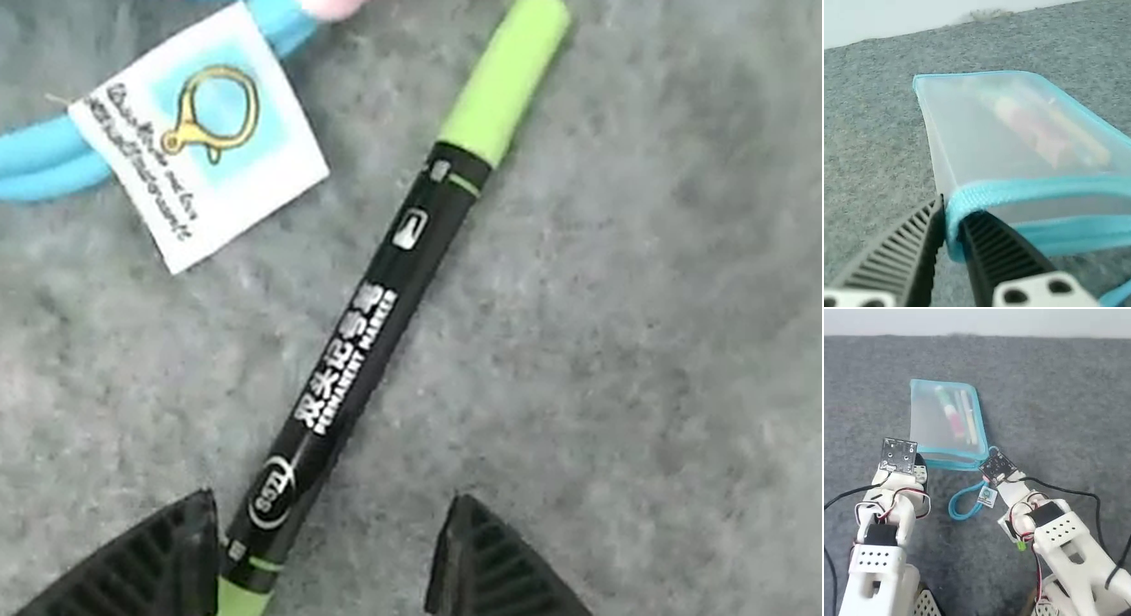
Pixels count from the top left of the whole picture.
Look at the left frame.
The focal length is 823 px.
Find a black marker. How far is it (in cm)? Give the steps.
Location: (365, 373)
Edges: (311, 373), (366, 402)
Size in the image = sqrt((366 - 311)**2 + (402 - 373)**2) = 62 px
True size ~ 1.0 cm
Distance from the camera = focal length * true size / size in the image = 823 * 1.0 / 62 = 13.3 cm
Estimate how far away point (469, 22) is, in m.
0.129
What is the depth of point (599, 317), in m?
0.139
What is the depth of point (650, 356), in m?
0.140
